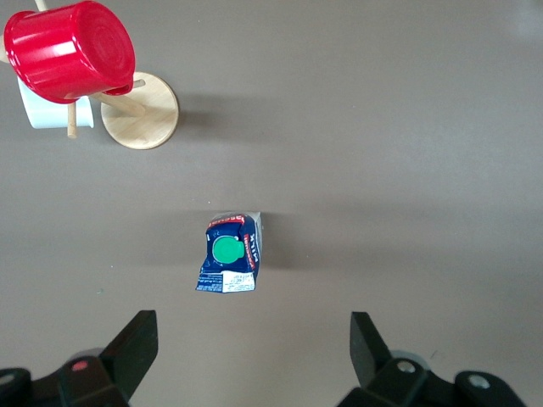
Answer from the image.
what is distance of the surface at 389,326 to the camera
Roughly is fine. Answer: 61cm
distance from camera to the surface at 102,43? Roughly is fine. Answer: 26cm
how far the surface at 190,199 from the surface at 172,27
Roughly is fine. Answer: 28cm
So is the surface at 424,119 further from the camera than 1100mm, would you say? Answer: No
